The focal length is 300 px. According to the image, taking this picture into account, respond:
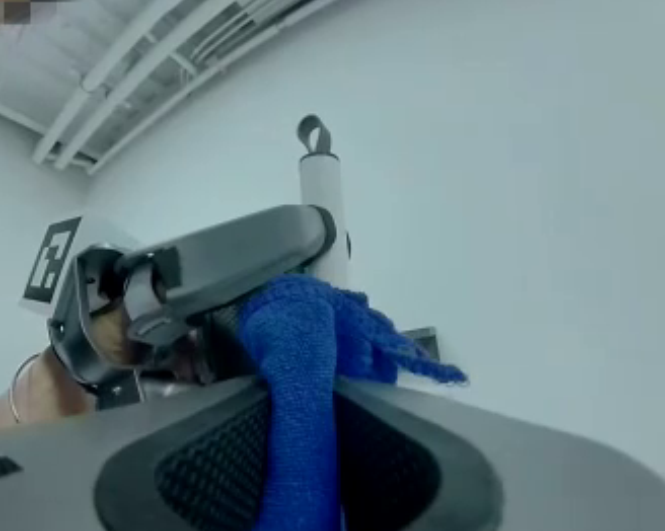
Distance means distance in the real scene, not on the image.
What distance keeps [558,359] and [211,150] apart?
1521mm

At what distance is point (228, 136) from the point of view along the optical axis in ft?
4.292

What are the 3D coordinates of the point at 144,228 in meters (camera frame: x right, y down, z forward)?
(-1.019, -0.188, 1.487)

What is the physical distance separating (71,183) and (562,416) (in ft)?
10.379

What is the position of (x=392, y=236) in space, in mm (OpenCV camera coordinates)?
(168, -81, 854)

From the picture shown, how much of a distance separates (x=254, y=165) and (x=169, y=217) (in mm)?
569

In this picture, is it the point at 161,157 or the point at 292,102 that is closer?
the point at 292,102

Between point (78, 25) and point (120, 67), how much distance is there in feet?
1.407

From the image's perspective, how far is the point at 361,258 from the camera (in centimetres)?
88.3

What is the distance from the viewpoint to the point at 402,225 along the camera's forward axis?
33.30 inches

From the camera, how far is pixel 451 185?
0.801 m

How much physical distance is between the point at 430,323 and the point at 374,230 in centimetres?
30.5

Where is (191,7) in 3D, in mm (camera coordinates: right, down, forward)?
(-693, -1280, 1119)

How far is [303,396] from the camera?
0.320 feet

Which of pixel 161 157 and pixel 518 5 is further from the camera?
pixel 161 157

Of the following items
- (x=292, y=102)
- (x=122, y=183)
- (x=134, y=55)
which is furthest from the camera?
(x=122, y=183)

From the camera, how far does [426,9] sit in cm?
93.9

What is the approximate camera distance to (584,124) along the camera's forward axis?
2.125ft

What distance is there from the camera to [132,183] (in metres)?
1.685

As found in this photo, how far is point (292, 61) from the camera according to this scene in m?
1.213

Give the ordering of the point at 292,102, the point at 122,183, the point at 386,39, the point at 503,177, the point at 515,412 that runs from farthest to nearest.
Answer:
the point at 122,183
the point at 292,102
the point at 386,39
the point at 503,177
the point at 515,412

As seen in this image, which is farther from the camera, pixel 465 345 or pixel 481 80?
pixel 481 80

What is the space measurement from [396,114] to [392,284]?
0.552m
